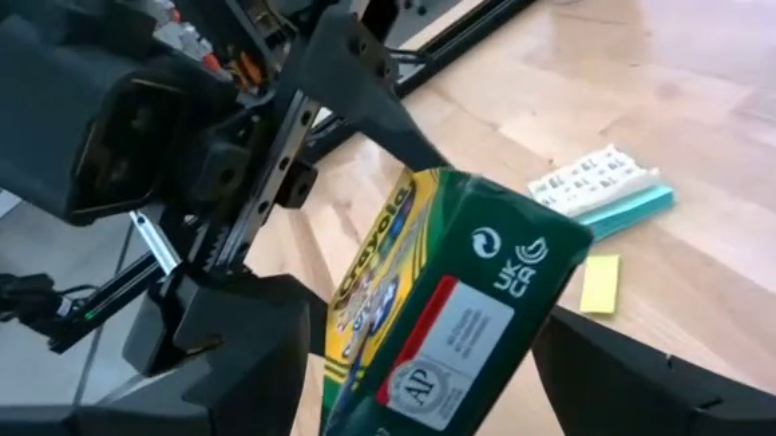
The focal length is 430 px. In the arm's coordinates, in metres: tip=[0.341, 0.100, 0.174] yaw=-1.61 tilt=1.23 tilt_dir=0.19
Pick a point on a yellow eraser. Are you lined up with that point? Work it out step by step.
Yellow eraser: pixel (600, 284)
Where the gripper would land if lowered vertically: (418, 315)
Gap right in the image ≈ 0.048 m
Gap up in the image ≈ 0.121 m
Image right, in the arm's axes = (cos(yaw), sin(yaw)) = (cos(-1.61), sin(-1.61)) = (-0.039, -0.999)
Image up, in the arm's axes = (-sin(yaw), cos(yaw)) = (0.999, -0.039)
Move = gap right × image right + gap up × image up = 0.048 × (-0.039, -0.999) + 0.121 × (0.999, -0.039) = (0.119, -0.053) m
New position = tip + move = (0.341, 0.100) + (0.119, -0.053) = (0.460, 0.047) m
Distance to move = √(0.119² + (-0.053)²) = 0.130 m
Lined up (within 0.02 m)? 0.130 ≥ 0.02, so no
